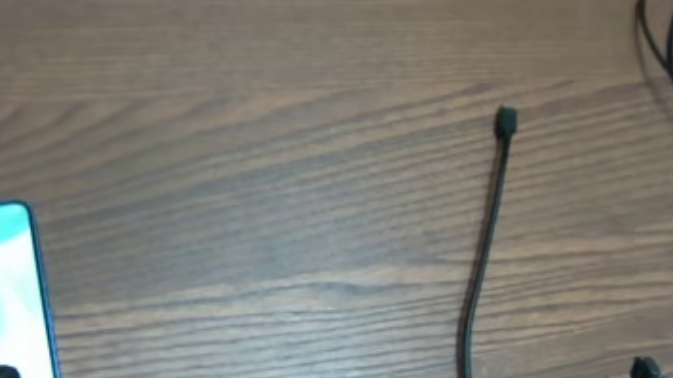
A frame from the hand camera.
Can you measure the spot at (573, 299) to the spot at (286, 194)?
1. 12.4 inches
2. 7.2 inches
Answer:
2
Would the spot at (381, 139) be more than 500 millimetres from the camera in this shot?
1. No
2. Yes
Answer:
1
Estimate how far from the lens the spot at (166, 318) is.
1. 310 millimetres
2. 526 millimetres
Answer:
1
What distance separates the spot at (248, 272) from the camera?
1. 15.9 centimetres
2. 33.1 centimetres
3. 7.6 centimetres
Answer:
2
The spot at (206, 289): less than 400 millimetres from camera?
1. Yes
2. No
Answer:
1
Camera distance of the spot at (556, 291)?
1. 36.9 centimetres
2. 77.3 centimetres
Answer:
1
